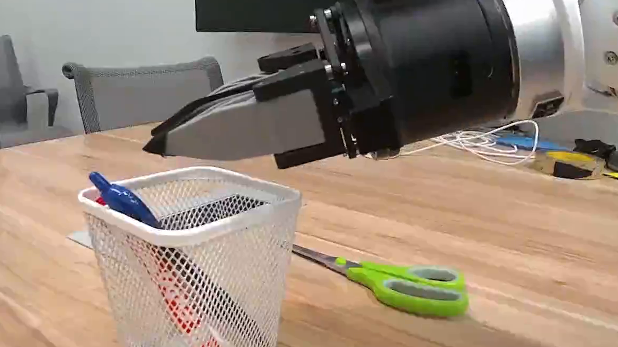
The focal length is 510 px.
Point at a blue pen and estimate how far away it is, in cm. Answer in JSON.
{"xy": [124, 200], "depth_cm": 24.7}
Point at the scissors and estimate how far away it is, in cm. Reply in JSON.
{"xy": [421, 291], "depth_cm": 39.6}
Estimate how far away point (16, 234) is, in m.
0.505
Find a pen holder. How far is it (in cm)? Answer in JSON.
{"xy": [195, 287], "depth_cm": 24.5}
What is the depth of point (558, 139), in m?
1.120
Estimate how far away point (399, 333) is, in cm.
36.0
